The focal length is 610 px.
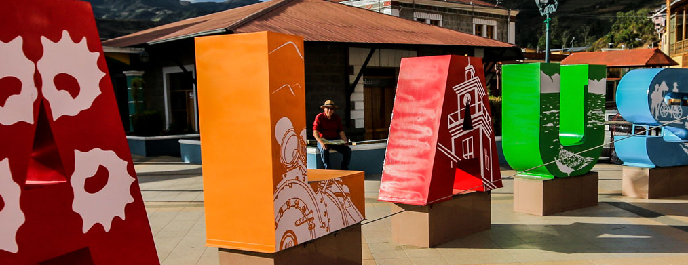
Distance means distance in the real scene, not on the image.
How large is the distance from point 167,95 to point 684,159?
15.0 meters

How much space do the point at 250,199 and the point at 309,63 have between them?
11.7 metres

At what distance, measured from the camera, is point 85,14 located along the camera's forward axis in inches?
140

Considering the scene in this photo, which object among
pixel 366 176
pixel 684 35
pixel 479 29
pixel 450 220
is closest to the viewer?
pixel 450 220

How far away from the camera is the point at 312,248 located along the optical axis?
5.38 meters

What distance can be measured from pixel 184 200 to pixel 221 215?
18.9ft

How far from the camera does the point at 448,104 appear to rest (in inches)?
284

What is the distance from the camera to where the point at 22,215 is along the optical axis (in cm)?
302

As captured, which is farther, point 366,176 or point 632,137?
point 366,176

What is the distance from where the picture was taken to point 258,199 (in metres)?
4.95

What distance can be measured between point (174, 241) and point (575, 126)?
6014 millimetres

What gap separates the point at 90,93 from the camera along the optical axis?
3.51 m

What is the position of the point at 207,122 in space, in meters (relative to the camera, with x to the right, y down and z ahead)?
(-1.11, -0.08, 5.13)

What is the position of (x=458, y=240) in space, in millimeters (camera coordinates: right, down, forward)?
(1433, 1340, 7404)

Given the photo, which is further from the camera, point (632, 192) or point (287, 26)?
point (287, 26)

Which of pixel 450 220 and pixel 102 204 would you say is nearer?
pixel 102 204

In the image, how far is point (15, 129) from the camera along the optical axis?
9.82 ft

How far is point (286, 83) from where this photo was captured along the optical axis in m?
5.07

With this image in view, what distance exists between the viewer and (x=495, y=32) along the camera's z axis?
3349 centimetres

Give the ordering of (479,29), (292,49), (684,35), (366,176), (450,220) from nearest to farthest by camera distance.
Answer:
(292,49) → (450,220) → (366,176) → (479,29) → (684,35)

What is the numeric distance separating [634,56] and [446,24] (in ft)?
31.7

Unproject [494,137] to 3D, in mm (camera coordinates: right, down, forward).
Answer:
(2075, 70, 8196)

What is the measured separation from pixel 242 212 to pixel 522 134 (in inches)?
193
